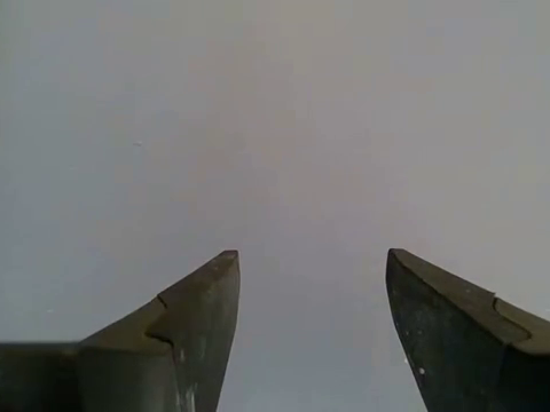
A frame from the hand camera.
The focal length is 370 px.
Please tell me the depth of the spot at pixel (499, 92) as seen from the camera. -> About 8 in
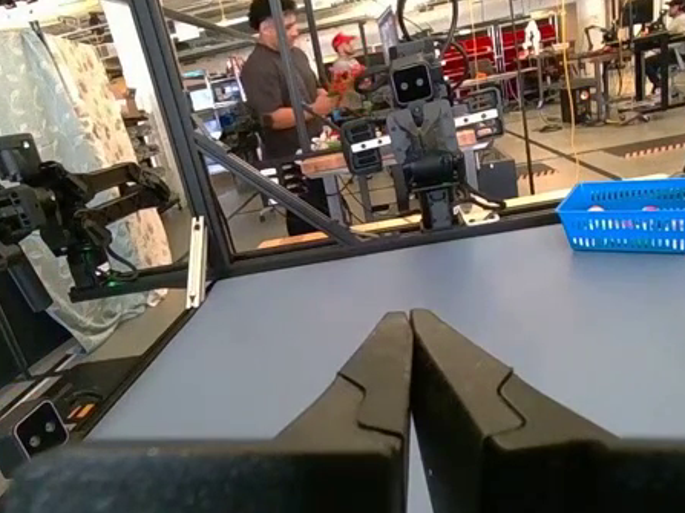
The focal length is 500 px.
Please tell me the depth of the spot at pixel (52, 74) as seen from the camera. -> About 115 in
